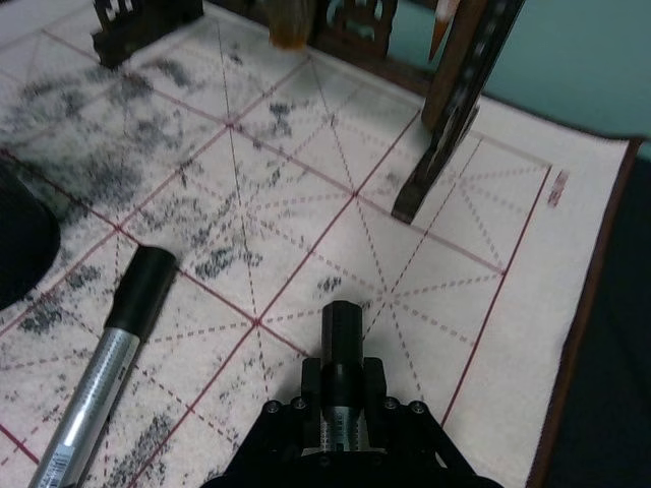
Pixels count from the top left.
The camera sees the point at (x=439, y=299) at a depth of 21.5 centimetres.
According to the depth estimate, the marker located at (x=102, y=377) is 17.2 centimetres from the camera.
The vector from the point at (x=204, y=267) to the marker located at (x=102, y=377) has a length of 7.2 centimetres.
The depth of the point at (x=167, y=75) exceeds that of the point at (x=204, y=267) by 8.1 centimetres.
